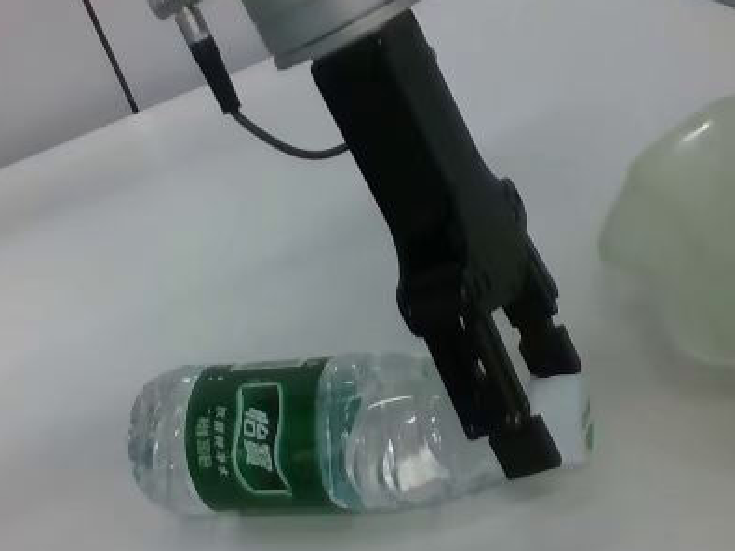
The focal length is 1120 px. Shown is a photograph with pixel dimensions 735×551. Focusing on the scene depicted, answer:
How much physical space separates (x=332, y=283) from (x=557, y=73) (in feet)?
0.760

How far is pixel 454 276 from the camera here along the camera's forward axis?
1.145 feet

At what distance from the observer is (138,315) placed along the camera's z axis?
60.8cm

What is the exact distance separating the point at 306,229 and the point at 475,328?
29.7cm

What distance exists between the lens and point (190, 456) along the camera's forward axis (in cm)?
42.8

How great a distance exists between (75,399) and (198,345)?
6.5cm

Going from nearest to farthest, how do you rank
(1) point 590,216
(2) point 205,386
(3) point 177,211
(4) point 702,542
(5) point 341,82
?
(5) point 341,82 → (4) point 702,542 → (2) point 205,386 → (1) point 590,216 → (3) point 177,211

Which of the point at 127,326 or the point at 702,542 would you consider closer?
the point at 702,542

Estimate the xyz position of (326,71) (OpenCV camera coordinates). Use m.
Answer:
(-0.012, -0.059, 0.331)

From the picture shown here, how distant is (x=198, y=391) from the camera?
43.9 cm

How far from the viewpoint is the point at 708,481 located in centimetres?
40.6

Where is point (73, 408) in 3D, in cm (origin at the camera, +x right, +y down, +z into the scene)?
(-14.3, 6.5, 55.3)

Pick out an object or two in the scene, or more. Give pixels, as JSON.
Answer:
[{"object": "clear bottle", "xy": [307, 442]}]

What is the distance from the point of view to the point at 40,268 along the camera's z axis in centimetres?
68.4

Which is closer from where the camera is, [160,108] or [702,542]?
[702,542]

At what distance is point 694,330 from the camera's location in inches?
16.58

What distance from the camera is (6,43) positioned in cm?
80.4

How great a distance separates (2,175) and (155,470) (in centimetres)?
44.3
